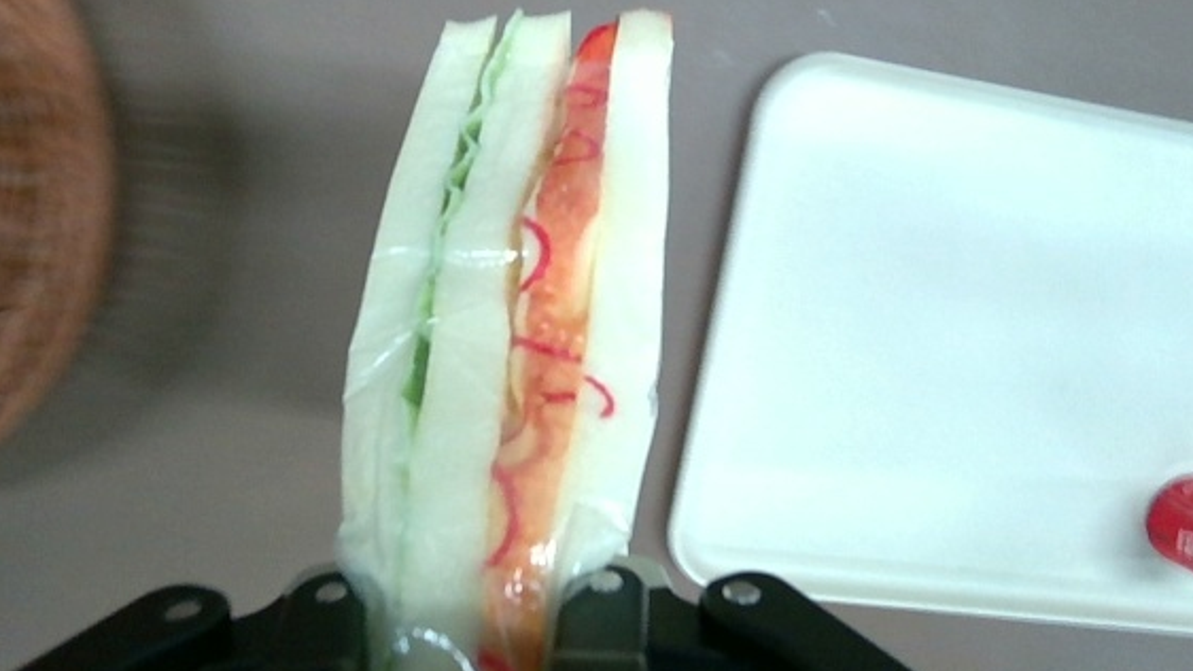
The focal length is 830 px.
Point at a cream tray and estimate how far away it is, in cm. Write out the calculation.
Location: (945, 332)
Edge pixels: (960, 614), (1048, 99)
Size in the image = √((1048 - 960)² + (614 - 99)²) = 522 px
Real size ≈ 27.2 cm
Depth = focal length × real size / size in the image = 830 × 27.2 / 522 = 43.2 cm
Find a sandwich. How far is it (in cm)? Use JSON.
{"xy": [510, 351], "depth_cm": 12.2}
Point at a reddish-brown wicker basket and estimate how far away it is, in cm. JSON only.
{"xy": [1, 266], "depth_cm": 33.6}
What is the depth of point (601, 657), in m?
0.094
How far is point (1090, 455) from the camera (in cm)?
42.9
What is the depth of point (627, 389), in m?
0.125
